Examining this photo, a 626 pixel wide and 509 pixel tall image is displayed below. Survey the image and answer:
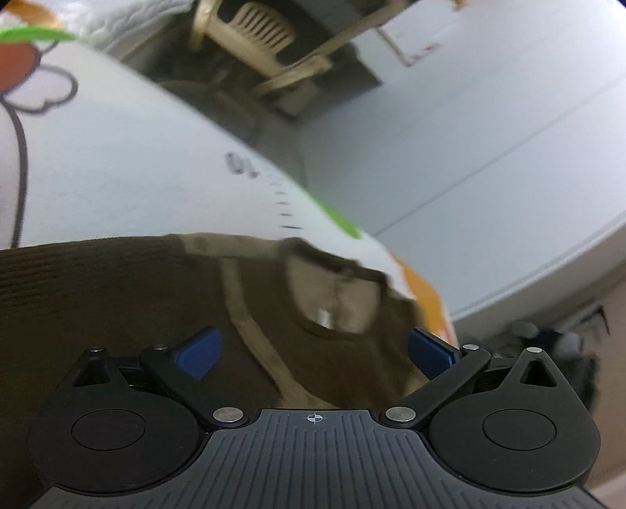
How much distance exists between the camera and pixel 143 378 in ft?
0.265

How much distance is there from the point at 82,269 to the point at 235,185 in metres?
0.120

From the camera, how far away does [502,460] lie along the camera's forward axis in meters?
0.040

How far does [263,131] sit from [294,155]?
0.228 metres

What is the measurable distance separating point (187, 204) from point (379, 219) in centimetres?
95.9

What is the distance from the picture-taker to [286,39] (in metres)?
0.711

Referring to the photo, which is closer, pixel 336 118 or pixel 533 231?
pixel 533 231

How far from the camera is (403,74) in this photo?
3.870ft

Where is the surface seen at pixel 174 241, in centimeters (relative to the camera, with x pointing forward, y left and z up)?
(14.3, 7.1, 1.1)

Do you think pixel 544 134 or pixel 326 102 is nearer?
pixel 544 134

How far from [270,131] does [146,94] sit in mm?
1496

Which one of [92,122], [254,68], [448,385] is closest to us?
[448,385]

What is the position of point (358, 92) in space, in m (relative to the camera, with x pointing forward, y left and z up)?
(1.386, -0.258, 0.905)

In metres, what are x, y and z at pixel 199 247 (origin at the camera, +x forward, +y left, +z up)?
(0.155, 0.061, 0.008)

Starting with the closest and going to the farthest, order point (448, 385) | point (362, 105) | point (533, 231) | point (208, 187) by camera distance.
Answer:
point (448, 385), point (208, 187), point (533, 231), point (362, 105)

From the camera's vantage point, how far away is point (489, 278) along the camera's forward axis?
0.701 m

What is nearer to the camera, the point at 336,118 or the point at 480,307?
the point at 480,307

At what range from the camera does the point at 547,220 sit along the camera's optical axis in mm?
598

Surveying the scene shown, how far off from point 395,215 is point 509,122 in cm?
54.1

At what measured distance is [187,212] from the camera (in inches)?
6.19

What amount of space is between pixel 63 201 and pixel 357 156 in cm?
126.6

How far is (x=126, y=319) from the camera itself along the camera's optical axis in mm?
111

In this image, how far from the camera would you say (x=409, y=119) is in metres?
1.077
